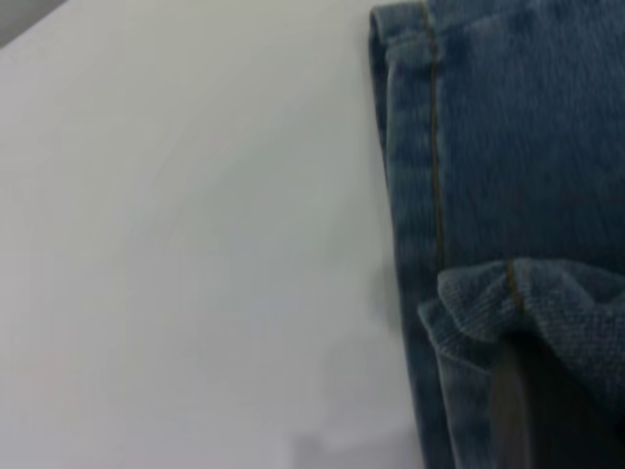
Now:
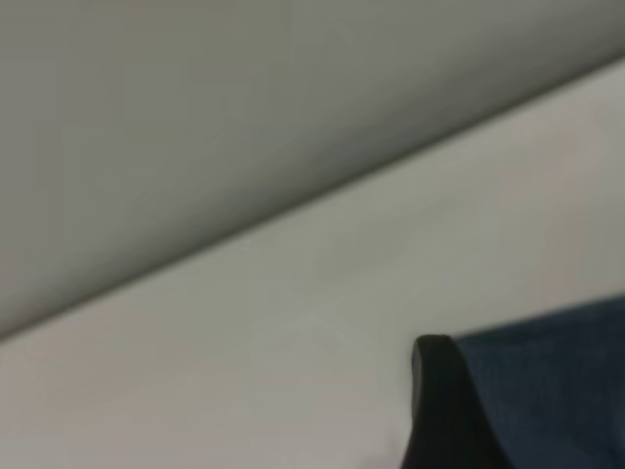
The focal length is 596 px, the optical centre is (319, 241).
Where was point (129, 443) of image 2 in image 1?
[86, 247]
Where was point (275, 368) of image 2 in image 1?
[321, 80]
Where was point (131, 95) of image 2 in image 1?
out of view
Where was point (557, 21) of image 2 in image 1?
out of view
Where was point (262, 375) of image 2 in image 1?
[298, 97]
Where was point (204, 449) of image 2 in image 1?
[215, 237]
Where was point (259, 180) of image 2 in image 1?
out of view
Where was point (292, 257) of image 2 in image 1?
out of view
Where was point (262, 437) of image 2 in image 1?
[316, 199]
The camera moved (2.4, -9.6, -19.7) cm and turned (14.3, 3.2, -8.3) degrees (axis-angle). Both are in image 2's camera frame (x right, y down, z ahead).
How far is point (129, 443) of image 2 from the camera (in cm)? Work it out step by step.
In image 1: (86, 247)
Lens distortion: small
Corrected for the turn = (86, 247) rotated by (-14.3, -3.2, 8.3) degrees = (30, 362)
Disparity in x = 30 − 129 = -99 px
Pixels from centre = 30 − 319 = -289 px
Depth = (focal length × move right − pixels from centre × move ahead) / disparity = (596 × 2.4 − (-289) × (-19.7)) / (-99) = (1430.4 − 5693.3) / (-99) = -4262.9 / (-99) = 43.1 cm
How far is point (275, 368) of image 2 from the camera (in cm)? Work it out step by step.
In image 1: (321, 80)
Lens distortion: small
Corrected for the turn = (321, 80) rotated by (-14.3, -3.2, 8.3) degrees = (300, 232)
Disparity in y = 232 − 368 = -136 px
Pixels from centre = 232 − 241 = -9 px
Depth = (focal length × move down − pixels from centre × move ahead) / disparity = (596 × (-9.6) − (-9) × (-19.7)) / (-136) = (-5721.6 − 177.3) / (-136) = -5898.9 / (-136) = 43.4 cm
